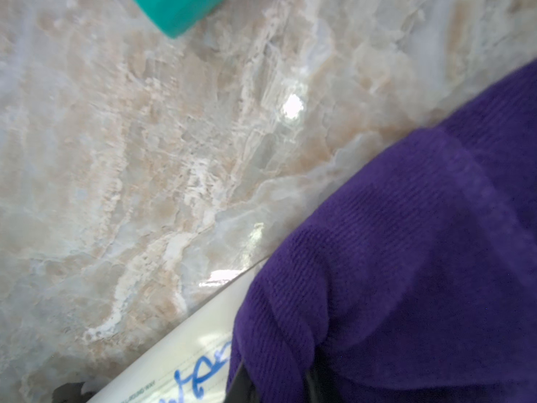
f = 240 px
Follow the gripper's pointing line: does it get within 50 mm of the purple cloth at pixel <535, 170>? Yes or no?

no

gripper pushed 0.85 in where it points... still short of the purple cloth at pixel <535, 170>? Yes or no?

no

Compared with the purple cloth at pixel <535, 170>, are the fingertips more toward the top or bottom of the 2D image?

bottom

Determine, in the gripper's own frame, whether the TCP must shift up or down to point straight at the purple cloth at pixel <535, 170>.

up

